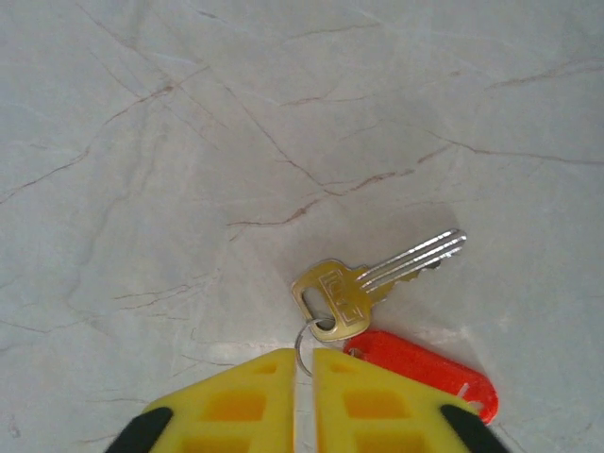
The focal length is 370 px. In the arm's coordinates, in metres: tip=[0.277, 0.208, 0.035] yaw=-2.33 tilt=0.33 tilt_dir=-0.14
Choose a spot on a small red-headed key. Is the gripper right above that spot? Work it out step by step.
Small red-headed key: pixel (380, 348)
Where the gripper would land: (318, 324)
Offset right in the image ≈ 0.019 m
Offset up in the image ≈ -0.005 m
Image right, in the arm's axes = (cos(yaw), sin(yaw)) = (cos(-2.33), sin(-2.33)) = (-0.688, -0.725)
Image up, in the arm's axes = (-sin(yaw), cos(yaw)) = (0.725, -0.688)
Move = offset right × image right + offset up × image up = 0.019 × (-0.688, -0.725) + (-0.005) × (0.725, -0.688) = (-0.017, -0.010) m
Goal = tip + move = (0.277, 0.208) + (-0.017, -0.010) = (0.260, 0.198) m
Distance to move = √((-0.017)² + (-0.010)²) = 0.01972 m
Lined up (within 0.02 m)? 0.01972 < 0.02, so yes
